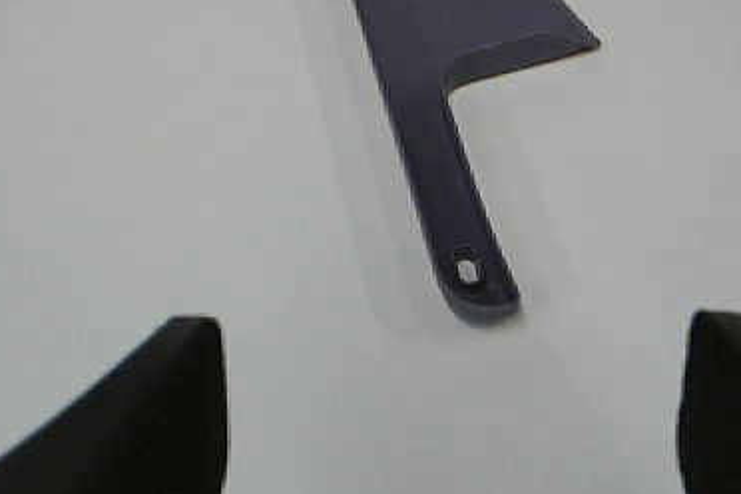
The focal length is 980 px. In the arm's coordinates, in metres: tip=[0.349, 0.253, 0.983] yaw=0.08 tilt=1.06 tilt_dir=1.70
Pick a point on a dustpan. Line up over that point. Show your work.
Dustpan: at (445, 12)
Spot straight below the gripper: below the picture
Offset right in the picture ≈ -0.019 m
Offset up in the picture ≈ 0.338 m
Picture right, in the arm's axes = (cos(yaw), sin(yaw)) = (cos(0.08), sin(0.08)) = (0.997, 0.080)
Picture up, in the arm's axes = (-sin(yaw), cos(yaw)) = (-0.080, 0.997)
Move = offset right × picture right + offset up × picture up = -0.019 × (0.997, 0.080) + 0.338 × (-0.080, 0.997) = (-0.046, 0.335) m
New position = tip + move = (0.349, 0.253) + (-0.046, 0.335) = (0.303, 0.588) m
Distance to move = √((-0.046)² + 0.335²) = 0.338 m
Already lined up (within 0.02 m)? 0.338 ≥ 0.02, so no
